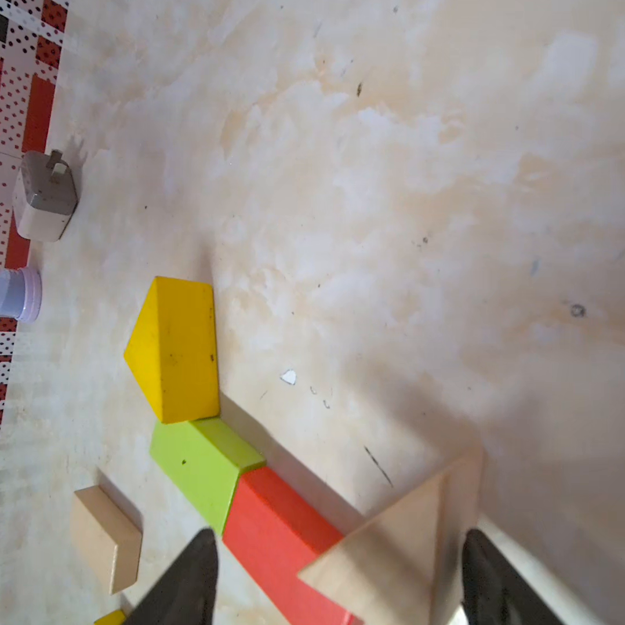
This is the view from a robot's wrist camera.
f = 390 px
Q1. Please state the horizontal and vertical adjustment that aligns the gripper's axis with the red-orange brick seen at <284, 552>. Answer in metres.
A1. left by 0.017 metres and down by 0.034 metres

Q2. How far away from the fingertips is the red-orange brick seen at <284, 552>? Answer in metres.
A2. ~0.047 metres

